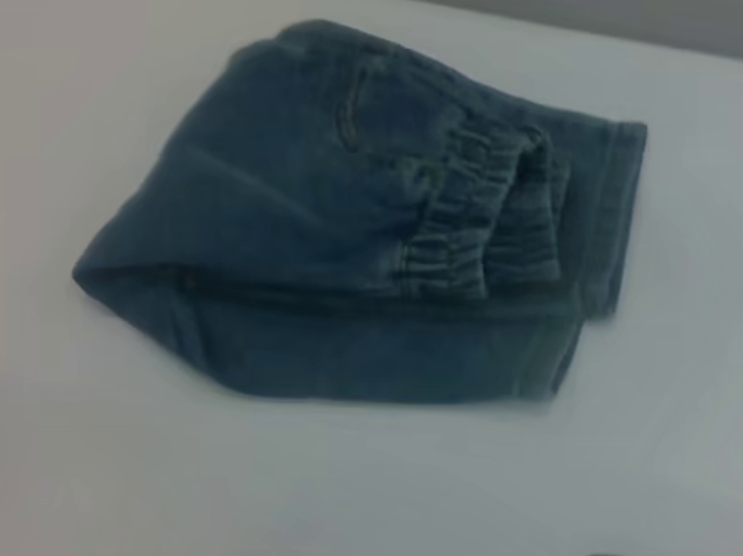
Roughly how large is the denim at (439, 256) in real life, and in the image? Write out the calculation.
Physical size: about 27.3 cm
Endpoints: (156, 164), (611, 313)
Apparent size = sqrt((611 - 156)^2 + (313 - 164)^2) = 479 px
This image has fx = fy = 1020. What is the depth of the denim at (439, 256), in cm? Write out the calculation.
Distance = focal length * physical size / apparent size = 1020 * 27.3 / 479 = 58.1 cm
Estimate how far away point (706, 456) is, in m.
0.524
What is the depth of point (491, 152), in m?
0.586
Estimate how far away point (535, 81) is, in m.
0.717
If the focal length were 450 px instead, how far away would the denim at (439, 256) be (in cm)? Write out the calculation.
Distance = focal length * physical size / apparent size = 450 * 27.3 / 479 = 25.6 cm
